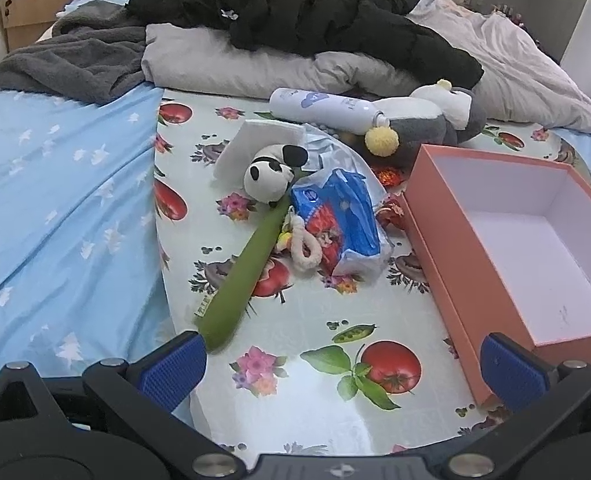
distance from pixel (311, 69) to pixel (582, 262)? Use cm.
66.3 cm
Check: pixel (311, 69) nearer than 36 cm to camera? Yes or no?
no
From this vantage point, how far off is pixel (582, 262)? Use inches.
24.5 in
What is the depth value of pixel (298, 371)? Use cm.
45.7 cm
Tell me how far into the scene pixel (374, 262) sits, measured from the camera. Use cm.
54.6 cm
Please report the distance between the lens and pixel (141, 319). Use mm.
470 mm
